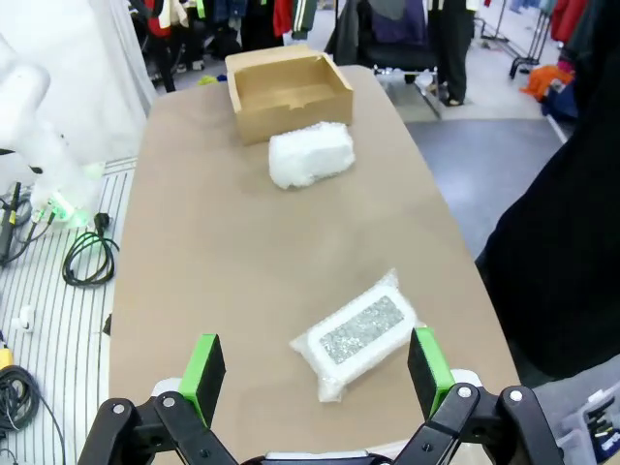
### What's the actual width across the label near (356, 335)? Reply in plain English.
3.9 cm, roughly.

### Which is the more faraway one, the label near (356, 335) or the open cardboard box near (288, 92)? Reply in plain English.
The open cardboard box.

